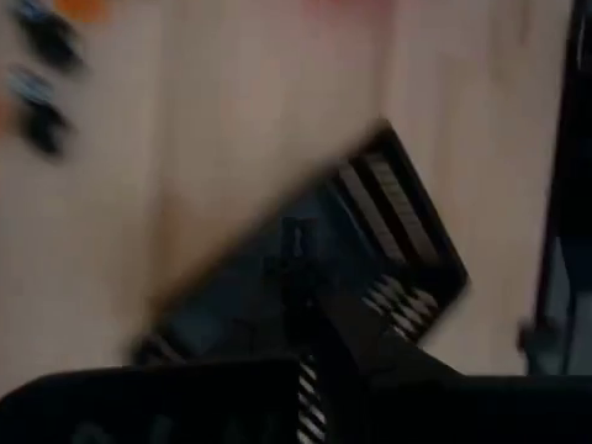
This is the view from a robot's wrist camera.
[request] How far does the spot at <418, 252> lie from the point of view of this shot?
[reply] 24.1 cm
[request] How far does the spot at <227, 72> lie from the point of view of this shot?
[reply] 20.9 cm
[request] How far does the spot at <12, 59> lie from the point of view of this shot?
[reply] 16.2 cm
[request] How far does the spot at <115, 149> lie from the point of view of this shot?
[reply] 18.4 cm
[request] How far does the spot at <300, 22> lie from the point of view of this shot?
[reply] 22.8 cm
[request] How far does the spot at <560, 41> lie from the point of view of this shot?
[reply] 35.3 cm
